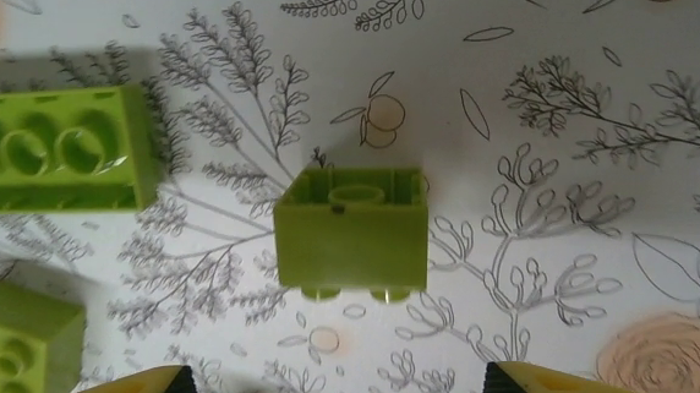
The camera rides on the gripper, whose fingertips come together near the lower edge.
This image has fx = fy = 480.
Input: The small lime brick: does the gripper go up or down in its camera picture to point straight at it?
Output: Up.
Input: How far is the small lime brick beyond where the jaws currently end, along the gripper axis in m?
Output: 0.016 m.
